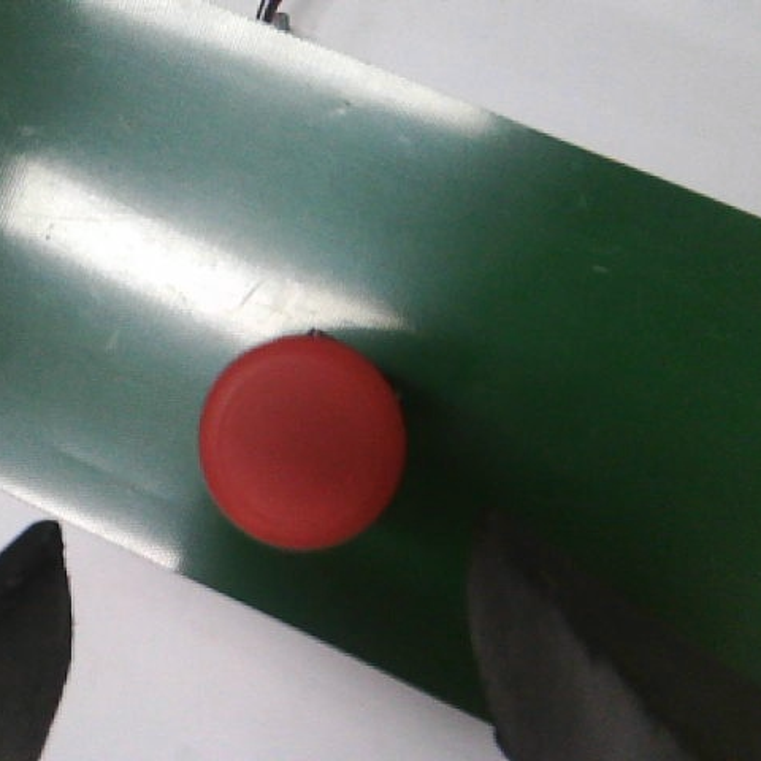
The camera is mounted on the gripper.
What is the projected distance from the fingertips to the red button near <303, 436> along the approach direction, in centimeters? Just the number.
2.4
